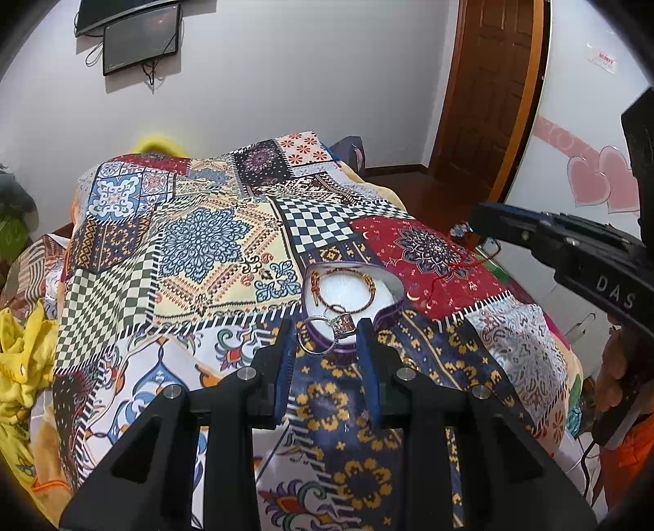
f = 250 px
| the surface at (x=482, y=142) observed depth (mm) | 1411 |
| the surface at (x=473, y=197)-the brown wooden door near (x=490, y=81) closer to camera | brown wooden door near (x=490, y=81) |
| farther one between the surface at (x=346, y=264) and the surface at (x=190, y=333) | surface at (x=346, y=264) |
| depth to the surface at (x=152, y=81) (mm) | 743 |
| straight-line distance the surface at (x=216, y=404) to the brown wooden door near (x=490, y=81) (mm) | 2065 |
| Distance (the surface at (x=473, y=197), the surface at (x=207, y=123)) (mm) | 1862 |
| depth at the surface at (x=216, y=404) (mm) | 61 |
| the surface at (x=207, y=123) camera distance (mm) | 1065 |
